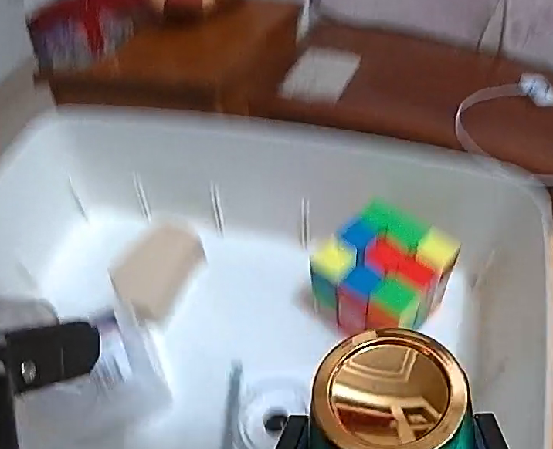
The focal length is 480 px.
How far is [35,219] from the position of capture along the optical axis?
29.6 centimetres

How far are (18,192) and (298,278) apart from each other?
0.192 metres

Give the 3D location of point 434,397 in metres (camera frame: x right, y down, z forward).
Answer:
(0.032, 0.035, 0.089)

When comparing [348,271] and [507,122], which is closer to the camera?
[348,271]

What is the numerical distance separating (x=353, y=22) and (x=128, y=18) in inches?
22.00

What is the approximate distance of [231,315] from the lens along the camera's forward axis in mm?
277

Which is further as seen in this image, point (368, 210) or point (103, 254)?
point (103, 254)

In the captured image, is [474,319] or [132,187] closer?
[474,319]

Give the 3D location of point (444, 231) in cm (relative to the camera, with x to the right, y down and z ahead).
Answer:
(9.4, 0.3, 25.8)

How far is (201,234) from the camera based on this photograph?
12.59 inches

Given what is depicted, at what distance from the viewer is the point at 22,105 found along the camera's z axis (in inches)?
71.64

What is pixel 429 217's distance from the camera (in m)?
0.255

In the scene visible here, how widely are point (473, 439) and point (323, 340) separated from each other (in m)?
0.170

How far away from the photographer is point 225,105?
850mm

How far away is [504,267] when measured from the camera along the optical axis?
23.6 cm

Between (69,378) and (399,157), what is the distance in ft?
0.594

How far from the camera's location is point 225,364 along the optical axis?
25.7cm

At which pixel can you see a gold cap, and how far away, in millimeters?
(390, 438), 85 millimeters
